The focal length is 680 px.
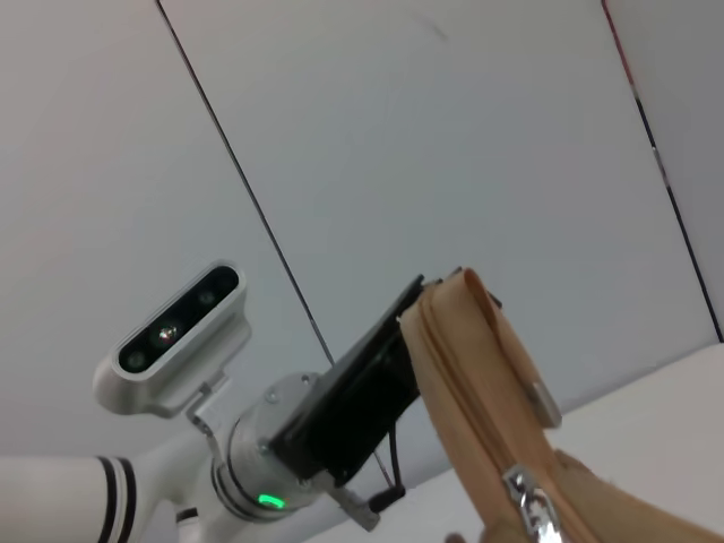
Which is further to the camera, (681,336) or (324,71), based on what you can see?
(681,336)

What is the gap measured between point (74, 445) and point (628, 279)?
0.601 metres

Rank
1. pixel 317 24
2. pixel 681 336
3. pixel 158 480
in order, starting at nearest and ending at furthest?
pixel 158 480
pixel 317 24
pixel 681 336

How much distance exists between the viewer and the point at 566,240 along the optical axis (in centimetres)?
71.1

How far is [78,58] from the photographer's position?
62.9cm

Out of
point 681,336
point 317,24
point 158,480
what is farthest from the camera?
point 681,336

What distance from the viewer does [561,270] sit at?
718mm

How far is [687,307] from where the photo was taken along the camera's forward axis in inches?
29.11

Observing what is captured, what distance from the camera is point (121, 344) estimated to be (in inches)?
12.57

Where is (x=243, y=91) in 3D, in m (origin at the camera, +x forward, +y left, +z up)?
(0.649, 0.118, 0.171)

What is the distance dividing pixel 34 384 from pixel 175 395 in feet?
1.422

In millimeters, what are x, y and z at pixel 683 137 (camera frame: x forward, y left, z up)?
(683, -311, 134)

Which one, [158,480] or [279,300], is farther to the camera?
[279,300]

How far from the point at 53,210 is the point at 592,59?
0.538 m

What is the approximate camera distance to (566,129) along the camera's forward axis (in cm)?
68.7

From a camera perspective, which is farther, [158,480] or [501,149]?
[501,149]

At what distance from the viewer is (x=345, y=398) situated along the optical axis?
293 millimetres

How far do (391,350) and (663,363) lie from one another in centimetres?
55.6

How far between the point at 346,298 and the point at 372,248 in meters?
0.058

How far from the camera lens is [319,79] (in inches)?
25.73

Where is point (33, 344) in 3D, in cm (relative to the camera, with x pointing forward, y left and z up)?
(68.1, 33.1, -7.1)

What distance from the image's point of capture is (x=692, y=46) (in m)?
0.636

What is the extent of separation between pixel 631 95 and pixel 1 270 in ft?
2.091
